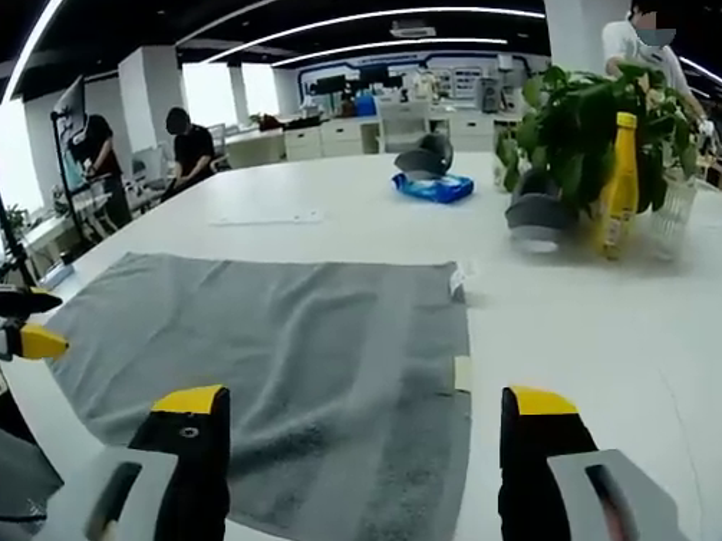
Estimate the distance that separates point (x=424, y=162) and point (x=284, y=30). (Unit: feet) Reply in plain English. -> About 18.7 feet.
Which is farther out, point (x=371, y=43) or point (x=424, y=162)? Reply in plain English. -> It would be point (x=371, y=43).
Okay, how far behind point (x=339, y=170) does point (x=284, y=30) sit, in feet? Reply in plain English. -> That's about 10.7 feet.
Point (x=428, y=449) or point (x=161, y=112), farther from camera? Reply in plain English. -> It would be point (x=161, y=112).
